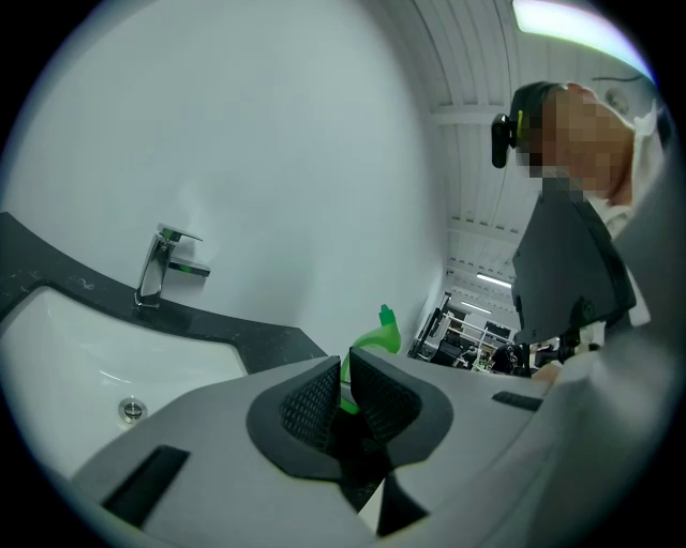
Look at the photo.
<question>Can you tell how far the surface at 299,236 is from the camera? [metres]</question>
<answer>0.506 metres</answer>
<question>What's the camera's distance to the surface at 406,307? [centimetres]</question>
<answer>174.1 centimetres</answer>
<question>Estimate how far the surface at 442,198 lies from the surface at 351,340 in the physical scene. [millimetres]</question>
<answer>1859 millimetres</answer>
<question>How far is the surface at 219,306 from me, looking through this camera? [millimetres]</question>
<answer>373 millimetres</answer>
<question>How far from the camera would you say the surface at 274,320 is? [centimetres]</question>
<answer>52.5 centimetres</answer>
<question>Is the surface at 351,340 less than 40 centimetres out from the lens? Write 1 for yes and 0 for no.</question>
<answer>0</answer>
